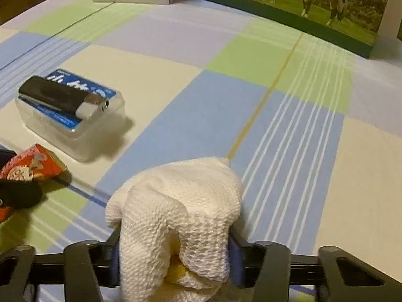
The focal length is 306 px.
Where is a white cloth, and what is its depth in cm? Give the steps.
Pixel: (177, 242)
Edge pixels: (119, 247), (230, 229)
Span in the image = √((230 - 119)² + (247 - 229)²) = 112 px
True span ≈ 4.3 cm
Distance from the camera = focal length × true span / span in the image = 306 × 4.3 / 112 = 11.7 cm
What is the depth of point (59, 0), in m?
0.459
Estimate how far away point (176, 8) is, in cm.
40.6
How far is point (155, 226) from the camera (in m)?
0.111
